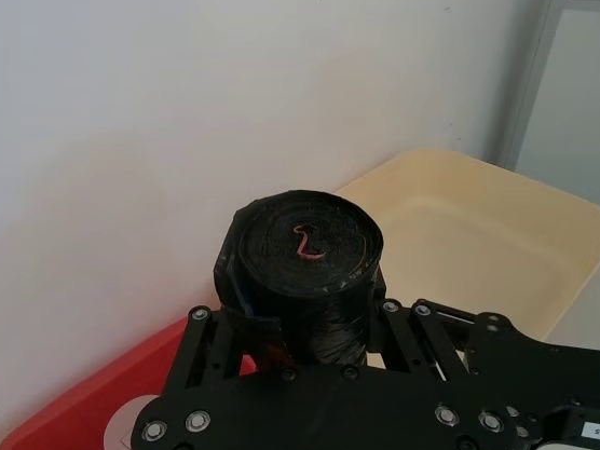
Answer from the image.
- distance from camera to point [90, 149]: 28.5 cm
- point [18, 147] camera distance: 25.1 cm
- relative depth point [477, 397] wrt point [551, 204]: -43.4 cm
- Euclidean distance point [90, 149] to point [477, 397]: 27.4 cm
